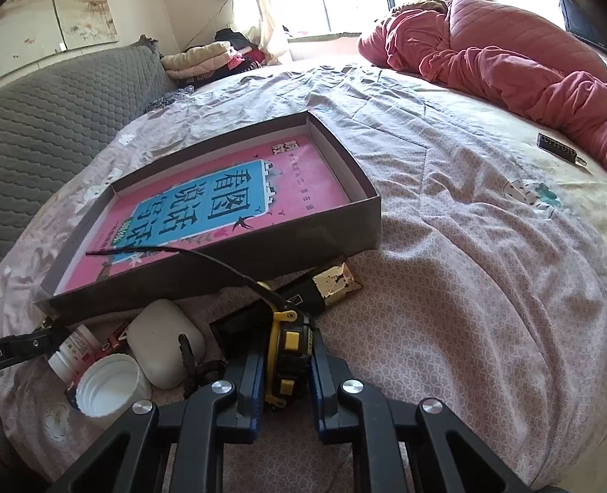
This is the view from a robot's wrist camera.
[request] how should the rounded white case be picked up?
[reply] gently, gripping it by its sides
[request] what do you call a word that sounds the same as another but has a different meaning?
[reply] it's called a homophone, like 'flour' and 'flower'.
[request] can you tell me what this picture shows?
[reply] a robot gripper is reaching over a bed where a shallow box and several small items are lying on a rumpled patterned sheet.
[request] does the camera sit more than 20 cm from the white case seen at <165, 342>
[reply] no
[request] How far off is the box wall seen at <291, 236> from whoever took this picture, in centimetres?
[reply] 13.9
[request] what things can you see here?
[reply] a shallow box with a pink and blue inside, a rounded white case, a white lid, a small bottle, a black pack with a gold end, a tape measure, folded clothes and bedding.
